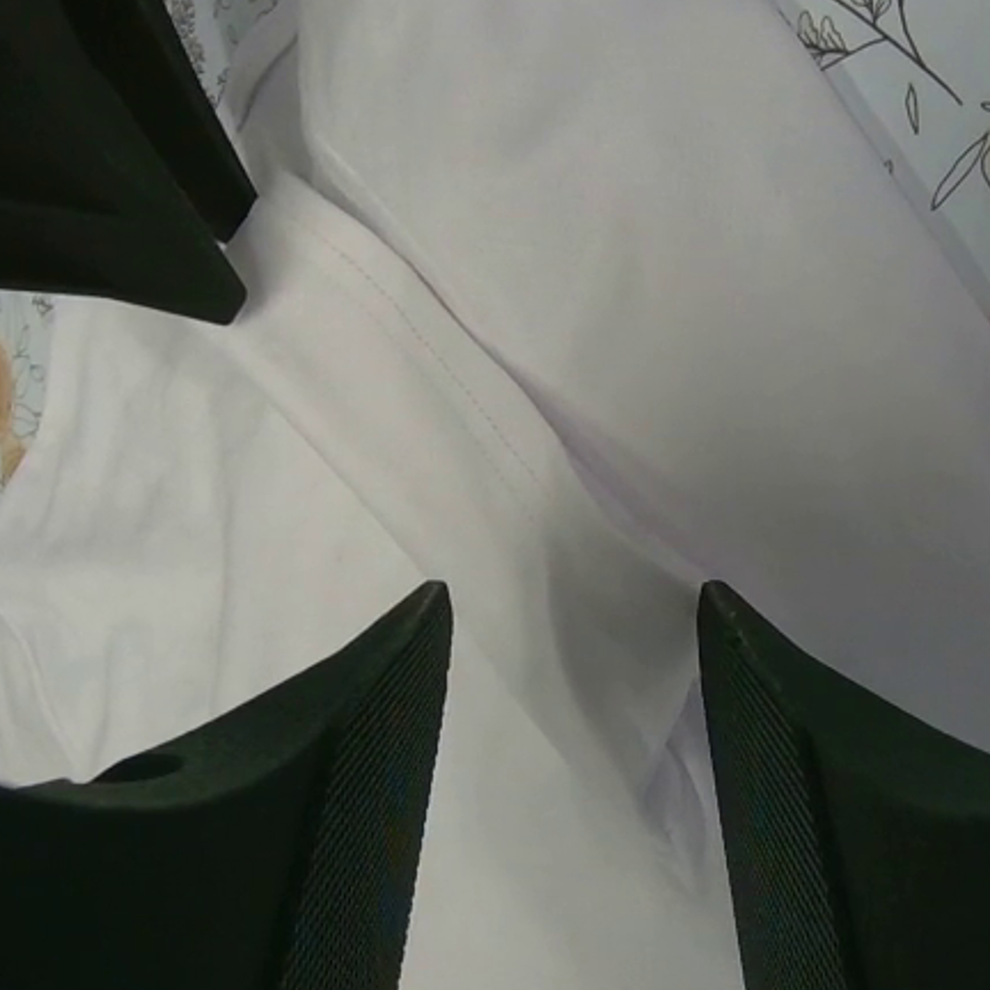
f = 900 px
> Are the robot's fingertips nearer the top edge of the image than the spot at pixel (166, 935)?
yes
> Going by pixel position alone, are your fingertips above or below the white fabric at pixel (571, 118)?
below
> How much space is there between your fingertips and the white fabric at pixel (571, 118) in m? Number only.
0.10
